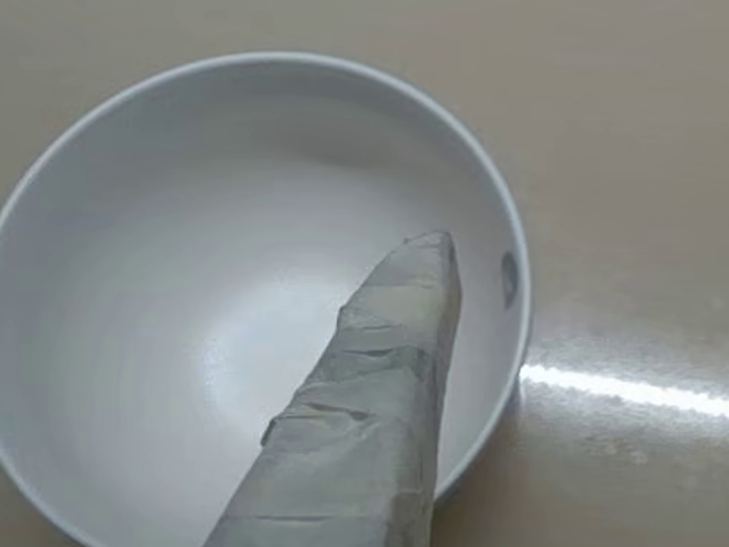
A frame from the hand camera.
| the surface at x=703, y=150 camera range | 239 mm |
| the surface at x=126, y=460 z distance from camera | 220 mm |
| distance between the surface at x=534, y=461 and the surface at x=562, y=385 | 20 mm |
| measured depth of the surface at x=629, y=289 | 230 mm |
